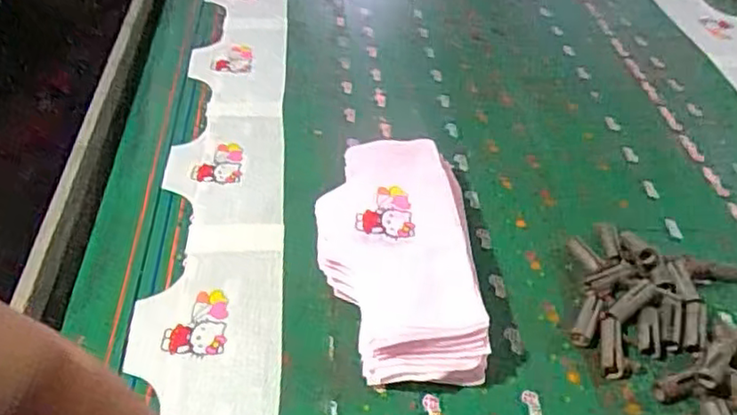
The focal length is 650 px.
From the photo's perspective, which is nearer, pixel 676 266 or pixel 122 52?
pixel 676 266

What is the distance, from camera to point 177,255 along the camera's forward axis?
76.9 cm

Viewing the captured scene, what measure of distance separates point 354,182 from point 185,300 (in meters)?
0.24

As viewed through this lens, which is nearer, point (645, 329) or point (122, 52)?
point (645, 329)

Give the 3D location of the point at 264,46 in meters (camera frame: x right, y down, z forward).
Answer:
(-0.182, -0.282, 1.148)

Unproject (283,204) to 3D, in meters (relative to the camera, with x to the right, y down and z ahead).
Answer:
(-0.109, -0.004, 0.836)

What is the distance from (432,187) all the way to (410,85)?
35.2cm

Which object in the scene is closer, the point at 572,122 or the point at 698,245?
the point at 698,245

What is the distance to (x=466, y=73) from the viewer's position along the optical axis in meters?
1.11

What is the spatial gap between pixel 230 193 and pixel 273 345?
0.26 meters

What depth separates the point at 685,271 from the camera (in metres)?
0.79

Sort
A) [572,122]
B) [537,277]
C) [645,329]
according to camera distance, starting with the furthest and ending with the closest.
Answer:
[572,122], [537,277], [645,329]

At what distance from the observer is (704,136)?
3.458 ft

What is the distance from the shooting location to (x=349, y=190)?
2.577 ft

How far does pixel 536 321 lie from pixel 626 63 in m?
0.69

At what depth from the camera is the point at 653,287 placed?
0.76 metres

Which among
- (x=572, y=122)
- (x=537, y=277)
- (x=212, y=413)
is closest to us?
(x=212, y=413)

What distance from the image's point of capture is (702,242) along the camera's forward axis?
2.810 feet

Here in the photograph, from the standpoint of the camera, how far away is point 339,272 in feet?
2.29

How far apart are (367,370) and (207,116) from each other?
0.51 metres

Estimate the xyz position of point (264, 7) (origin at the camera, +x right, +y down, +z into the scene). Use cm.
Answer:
(-20.5, -39.6, 129.5)

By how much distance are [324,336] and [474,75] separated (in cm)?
59.2

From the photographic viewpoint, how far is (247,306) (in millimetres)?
715
